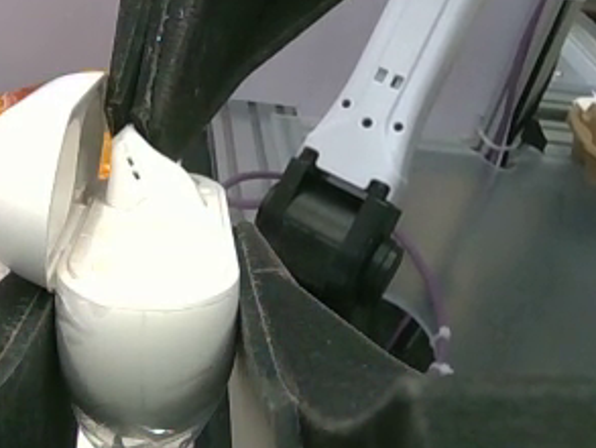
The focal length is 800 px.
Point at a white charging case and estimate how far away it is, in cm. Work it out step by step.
Location: (133, 253)
Opposite edges: (30, 94), (213, 407)
Size in pixels = √((213 − 30)² + (407 − 94)²) = 363 px
Real size ≈ 4.8 cm
Depth = focal length × real size ÷ size in pixels = 800 × 4.8 ÷ 363 = 10.6 cm
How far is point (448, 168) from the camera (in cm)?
79.4
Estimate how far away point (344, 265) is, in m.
0.466
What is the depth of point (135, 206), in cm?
11.9
